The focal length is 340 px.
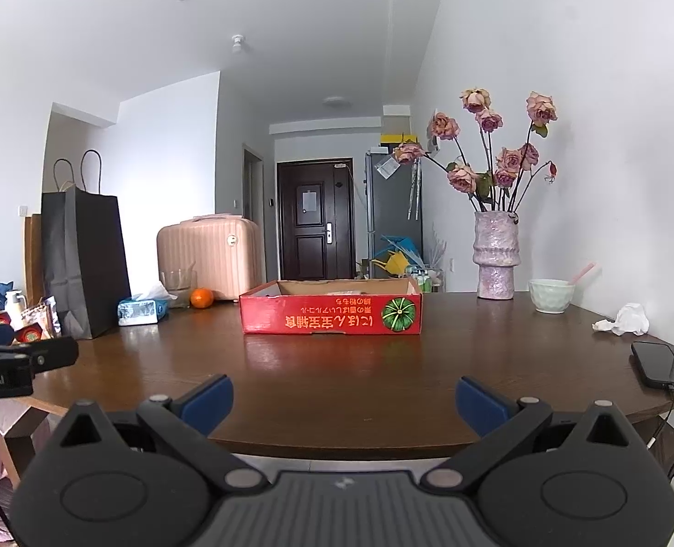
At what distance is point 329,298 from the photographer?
56.8 cm

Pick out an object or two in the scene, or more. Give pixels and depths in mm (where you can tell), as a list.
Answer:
- pale bowl (552, 294): 635 mm
- red cardboard box (331, 315): 573 mm
- dark phone (660, 364)
- crumpled tissue (623, 321): 449 mm

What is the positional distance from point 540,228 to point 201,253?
1.02 metres

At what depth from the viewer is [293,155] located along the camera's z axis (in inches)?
198.15

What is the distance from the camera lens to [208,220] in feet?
2.97

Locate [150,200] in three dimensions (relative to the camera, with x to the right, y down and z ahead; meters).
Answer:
(-1.873, -0.763, 3.028)

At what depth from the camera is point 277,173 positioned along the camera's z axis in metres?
5.11

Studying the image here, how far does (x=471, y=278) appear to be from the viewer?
1726mm

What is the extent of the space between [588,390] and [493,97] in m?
1.31

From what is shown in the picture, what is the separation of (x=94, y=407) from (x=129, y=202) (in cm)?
373.4

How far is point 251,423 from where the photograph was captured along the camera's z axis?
29.2 centimetres

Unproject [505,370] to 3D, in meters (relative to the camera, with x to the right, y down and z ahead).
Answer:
(0.213, 0.120, 0.383)

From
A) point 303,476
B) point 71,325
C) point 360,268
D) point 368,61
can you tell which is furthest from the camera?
point 360,268

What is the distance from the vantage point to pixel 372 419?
0.972 feet

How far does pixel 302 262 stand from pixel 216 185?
234.8cm

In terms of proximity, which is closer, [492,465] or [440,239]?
[492,465]

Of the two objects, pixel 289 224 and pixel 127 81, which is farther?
pixel 289 224

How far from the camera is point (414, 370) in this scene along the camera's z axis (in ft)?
1.34
